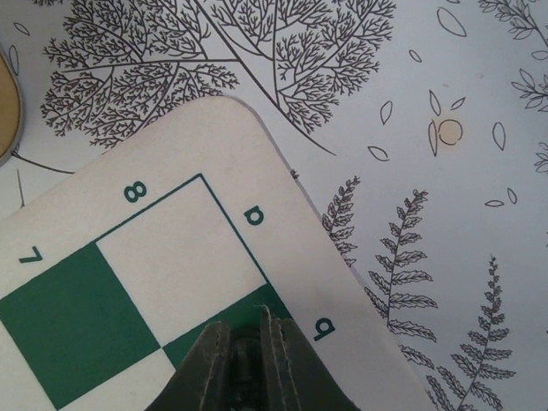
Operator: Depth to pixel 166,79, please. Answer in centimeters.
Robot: 11.0 centimeters
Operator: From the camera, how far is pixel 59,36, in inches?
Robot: 4.3 inches
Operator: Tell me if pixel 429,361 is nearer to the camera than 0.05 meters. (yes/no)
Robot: no
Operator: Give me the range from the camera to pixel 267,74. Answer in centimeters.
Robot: 11.1 centimeters
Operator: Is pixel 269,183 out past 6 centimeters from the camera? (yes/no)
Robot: yes
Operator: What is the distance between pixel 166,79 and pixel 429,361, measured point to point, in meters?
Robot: 0.113 meters
